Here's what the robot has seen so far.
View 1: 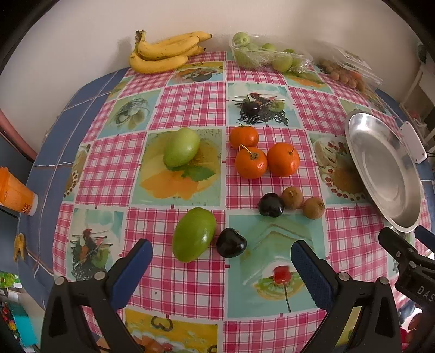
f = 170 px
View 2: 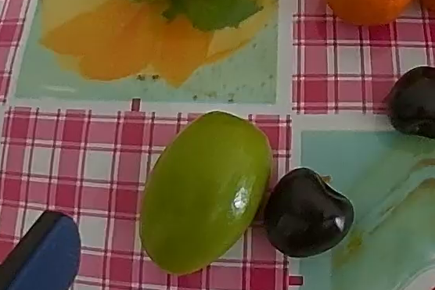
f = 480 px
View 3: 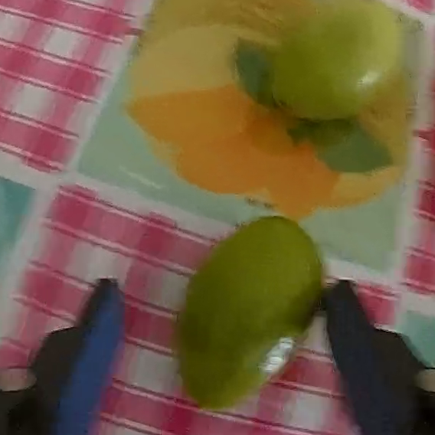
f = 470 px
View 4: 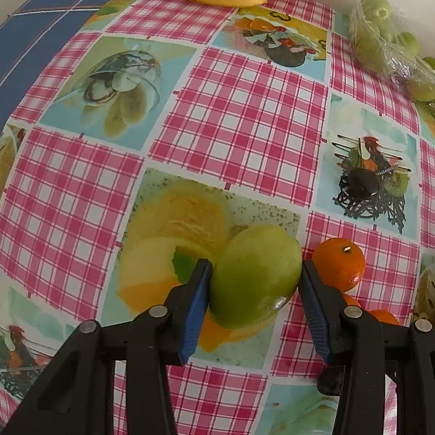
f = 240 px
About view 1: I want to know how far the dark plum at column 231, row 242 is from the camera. Approximately 14.8 centimeters
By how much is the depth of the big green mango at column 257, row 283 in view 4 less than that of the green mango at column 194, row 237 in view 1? 4.6 centimeters
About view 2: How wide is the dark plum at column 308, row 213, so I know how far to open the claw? Approximately 2.8 centimeters
